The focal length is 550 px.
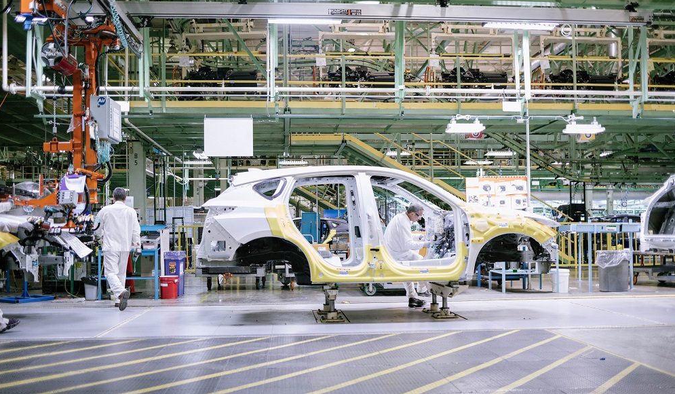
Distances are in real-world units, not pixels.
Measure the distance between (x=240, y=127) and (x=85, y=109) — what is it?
13.1 ft

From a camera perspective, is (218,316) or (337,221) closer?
(218,316)

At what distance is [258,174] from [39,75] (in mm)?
5536

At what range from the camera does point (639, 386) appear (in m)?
4.16

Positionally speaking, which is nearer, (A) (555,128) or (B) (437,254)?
(B) (437,254)

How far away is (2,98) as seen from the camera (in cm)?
1415

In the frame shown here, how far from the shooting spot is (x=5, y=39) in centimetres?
1030

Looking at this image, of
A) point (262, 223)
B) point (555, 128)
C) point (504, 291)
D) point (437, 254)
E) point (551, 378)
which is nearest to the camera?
point (551, 378)

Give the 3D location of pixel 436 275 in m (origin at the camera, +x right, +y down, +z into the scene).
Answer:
(1.24, 0.98, 6.92)

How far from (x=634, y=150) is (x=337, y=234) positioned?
1245 centimetres

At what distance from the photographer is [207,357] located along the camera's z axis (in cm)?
518

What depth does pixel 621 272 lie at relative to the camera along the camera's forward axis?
10309 millimetres

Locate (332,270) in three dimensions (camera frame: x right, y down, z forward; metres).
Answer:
(-0.06, 0.90, 6.80)

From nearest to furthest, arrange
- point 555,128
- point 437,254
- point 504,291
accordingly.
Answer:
point 437,254 < point 504,291 < point 555,128

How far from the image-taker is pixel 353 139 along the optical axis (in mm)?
17562

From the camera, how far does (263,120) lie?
13068mm

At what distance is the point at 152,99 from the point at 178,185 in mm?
16547

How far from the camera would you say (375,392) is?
4107 millimetres

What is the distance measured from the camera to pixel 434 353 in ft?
17.3

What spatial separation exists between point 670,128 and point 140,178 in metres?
15.4

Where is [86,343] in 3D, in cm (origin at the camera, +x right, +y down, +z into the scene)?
(-266, 155, 585)

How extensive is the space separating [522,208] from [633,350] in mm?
7503
